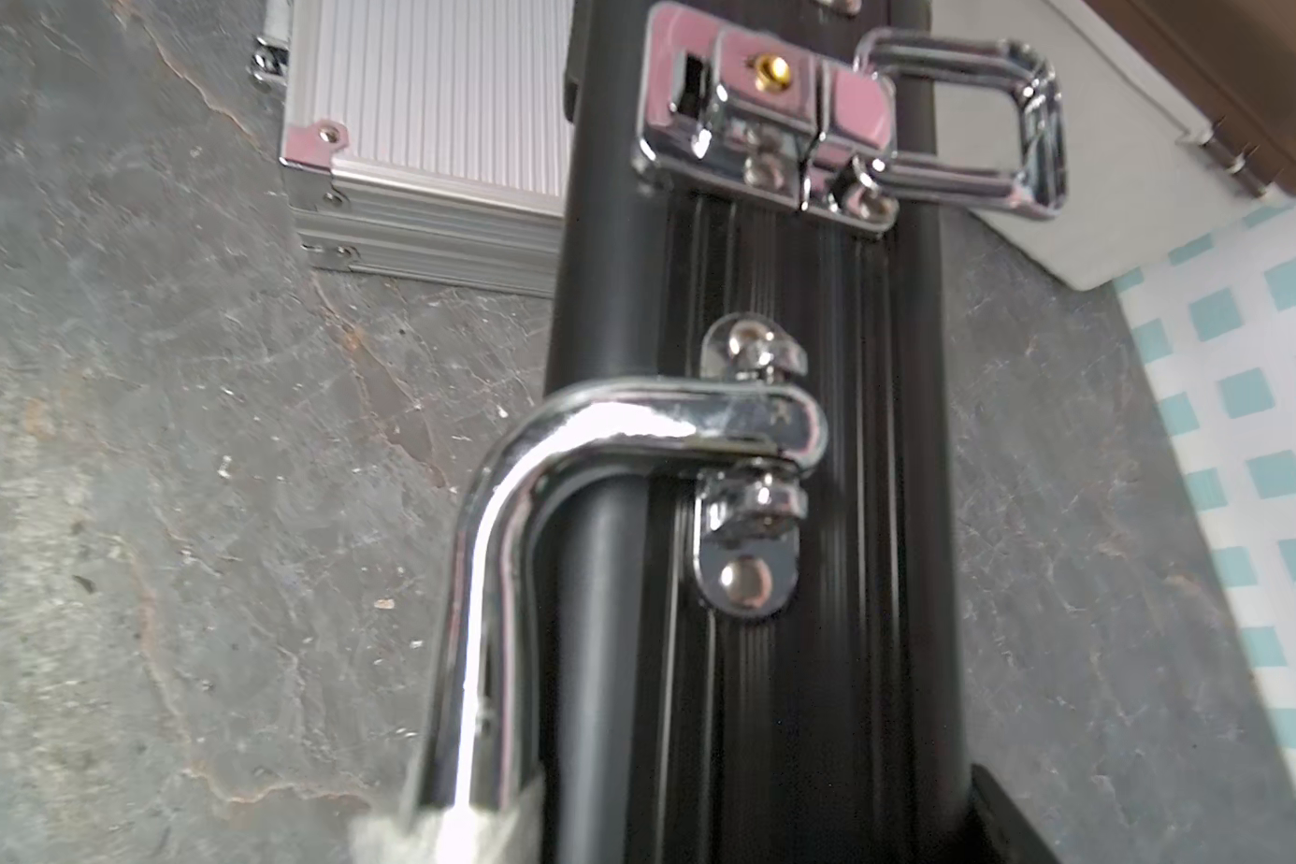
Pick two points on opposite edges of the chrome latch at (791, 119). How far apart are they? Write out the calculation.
Physical size ≈ 6.2 cm
Endpoints: (640, 102), (1063, 152)
Size in pixels = √((1063 - 640)² + (152 - 102)²) = 426 px
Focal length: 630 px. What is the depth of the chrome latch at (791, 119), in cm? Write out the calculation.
Distance from the camera = focal length · physical size / size in pixels = 630 · 6.2 / 426 = 9.2 cm
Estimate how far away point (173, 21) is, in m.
0.264
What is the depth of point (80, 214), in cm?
23.6
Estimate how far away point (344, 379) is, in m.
0.261
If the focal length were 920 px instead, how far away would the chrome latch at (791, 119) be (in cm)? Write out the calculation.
Distance from the camera = focal length · physical size / size in pixels = 920 · 6.2 / 426 = 13.4 cm
